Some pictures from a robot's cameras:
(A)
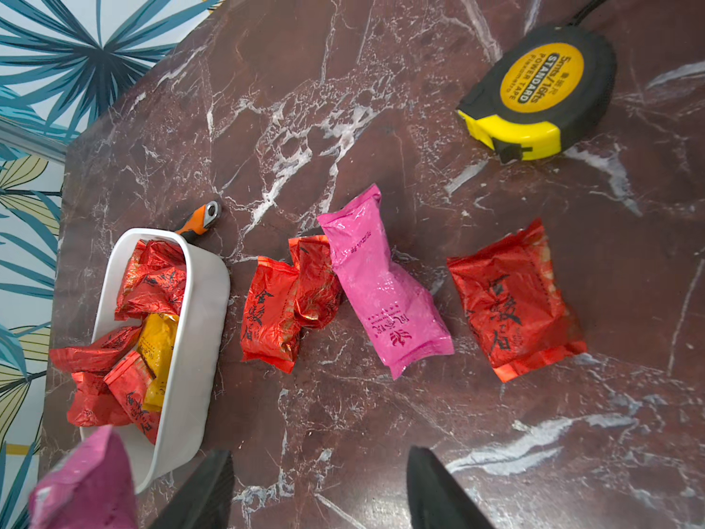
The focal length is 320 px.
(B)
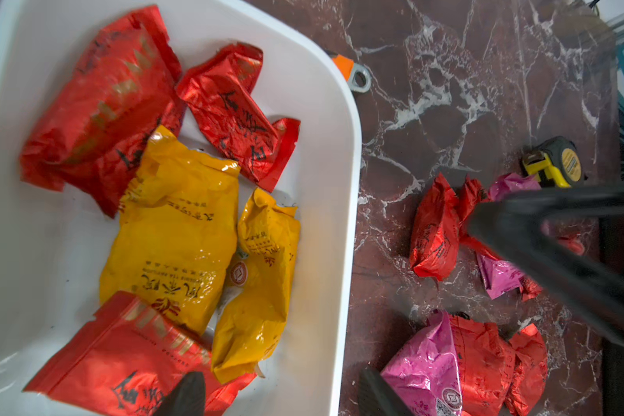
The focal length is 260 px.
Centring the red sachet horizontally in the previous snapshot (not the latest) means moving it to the left.
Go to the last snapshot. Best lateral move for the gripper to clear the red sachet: right.
